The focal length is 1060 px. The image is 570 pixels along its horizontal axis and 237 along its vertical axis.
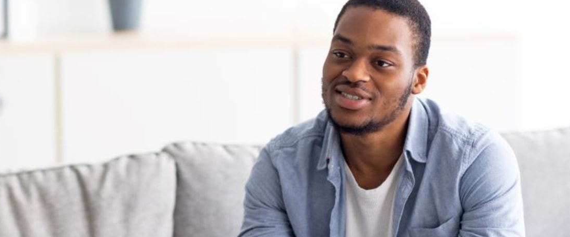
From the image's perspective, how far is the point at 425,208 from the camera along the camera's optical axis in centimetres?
194

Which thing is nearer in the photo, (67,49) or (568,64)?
(67,49)

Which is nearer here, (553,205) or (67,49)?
(553,205)

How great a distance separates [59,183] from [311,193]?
1.75 feet

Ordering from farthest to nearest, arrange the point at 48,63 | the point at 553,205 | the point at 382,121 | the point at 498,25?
the point at 498,25 > the point at 48,63 > the point at 553,205 > the point at 382,121

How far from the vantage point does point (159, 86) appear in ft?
10.6

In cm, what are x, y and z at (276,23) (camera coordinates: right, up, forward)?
(-3, 34, 375)

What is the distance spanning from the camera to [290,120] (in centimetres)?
338

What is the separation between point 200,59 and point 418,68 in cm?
138

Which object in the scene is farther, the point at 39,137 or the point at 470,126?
the point at 39,137

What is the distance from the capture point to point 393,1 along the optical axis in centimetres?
193

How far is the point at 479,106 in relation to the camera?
11.5 feet

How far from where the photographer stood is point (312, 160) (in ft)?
6.65

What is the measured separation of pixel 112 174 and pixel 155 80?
1.06 m

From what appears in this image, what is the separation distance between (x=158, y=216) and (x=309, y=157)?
37 centimetres

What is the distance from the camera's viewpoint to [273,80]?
3343 millimetres

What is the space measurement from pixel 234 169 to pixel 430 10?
1786mm

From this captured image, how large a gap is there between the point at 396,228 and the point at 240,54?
4.81 ft

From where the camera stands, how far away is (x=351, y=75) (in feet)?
6.20

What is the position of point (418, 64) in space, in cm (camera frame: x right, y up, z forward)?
(25, 10, 198)

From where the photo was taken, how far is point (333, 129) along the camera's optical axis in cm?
200

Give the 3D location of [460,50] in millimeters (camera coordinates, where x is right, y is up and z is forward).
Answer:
(573, 223, 3468)

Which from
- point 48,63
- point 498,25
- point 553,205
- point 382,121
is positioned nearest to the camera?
point 382,121
